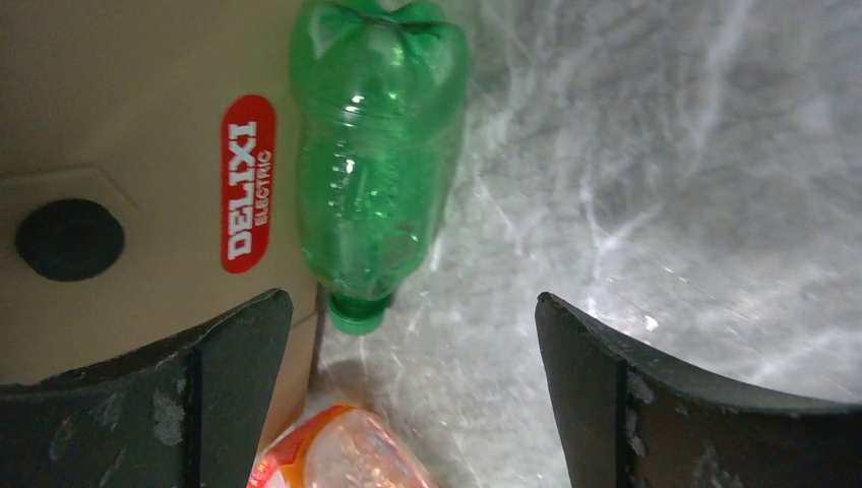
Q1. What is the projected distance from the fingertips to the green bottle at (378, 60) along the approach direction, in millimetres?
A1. About 49 millimetres along the axis.

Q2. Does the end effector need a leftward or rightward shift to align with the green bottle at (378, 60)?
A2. It's left for the green bottle at (378, 60).

